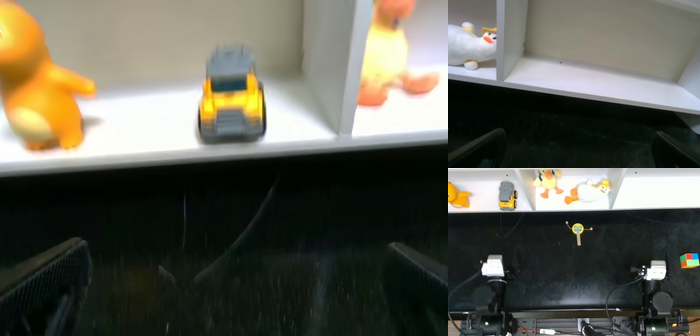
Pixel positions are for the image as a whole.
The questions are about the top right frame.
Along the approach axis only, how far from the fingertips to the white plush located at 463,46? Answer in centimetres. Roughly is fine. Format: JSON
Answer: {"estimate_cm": 21}
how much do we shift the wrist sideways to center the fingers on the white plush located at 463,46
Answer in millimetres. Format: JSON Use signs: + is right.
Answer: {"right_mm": -227}
